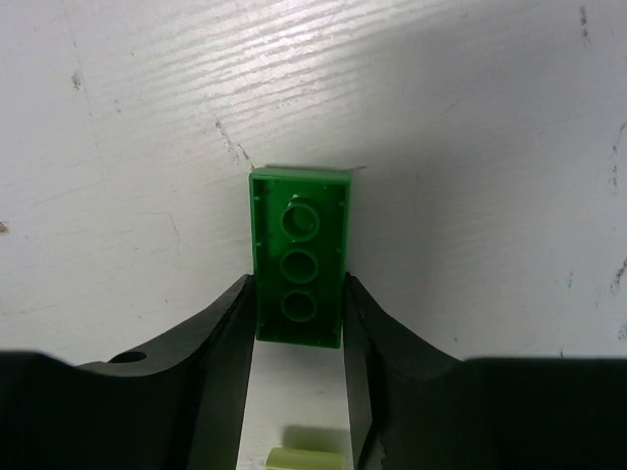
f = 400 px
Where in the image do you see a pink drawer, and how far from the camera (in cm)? I don't see the pink drawer anywhere in the frame.
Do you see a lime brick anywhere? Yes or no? yes
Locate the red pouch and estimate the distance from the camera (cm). No red pouch in view, so I can't say.
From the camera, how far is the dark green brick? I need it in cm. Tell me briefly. The camera is separated from the dark green brick by 13.8 centimeters.
